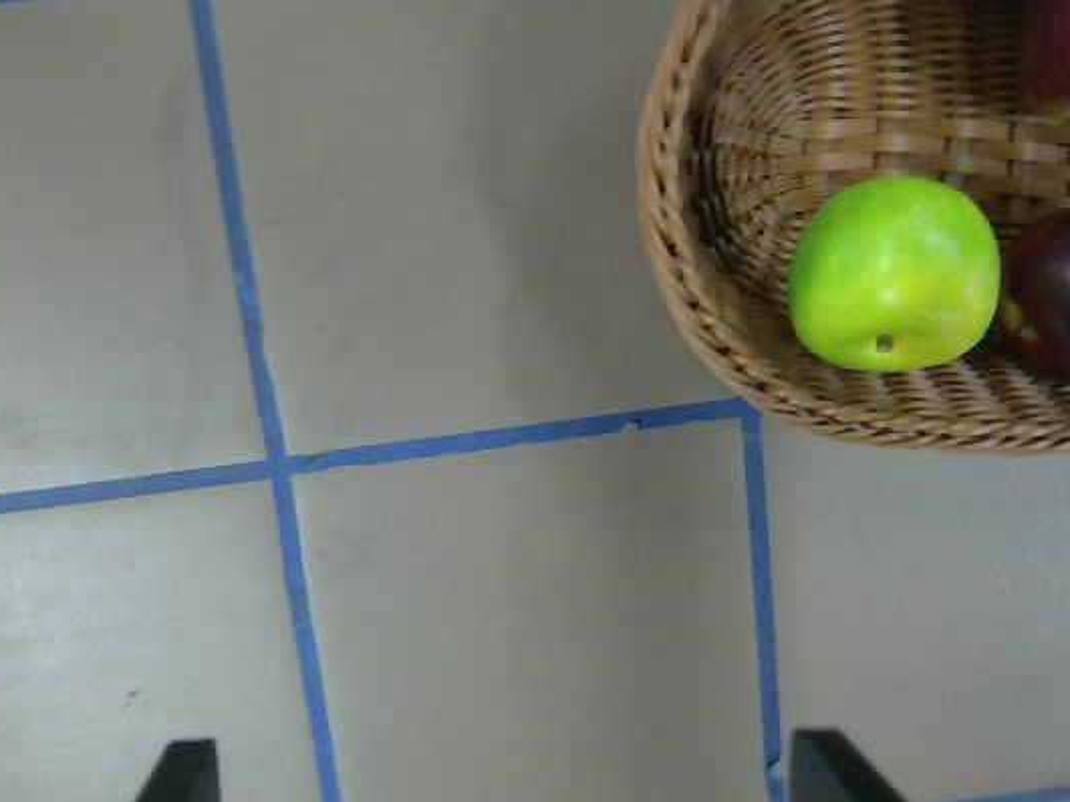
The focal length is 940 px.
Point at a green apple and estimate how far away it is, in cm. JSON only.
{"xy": [893, 277], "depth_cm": 36.9}
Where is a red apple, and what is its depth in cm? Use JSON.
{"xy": [1036, 264], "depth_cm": 41.4}
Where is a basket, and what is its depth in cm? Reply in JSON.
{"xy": [831, 63], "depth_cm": 42.7}
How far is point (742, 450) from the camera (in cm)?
47.1
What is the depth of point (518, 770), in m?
0.499
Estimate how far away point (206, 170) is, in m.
0.440
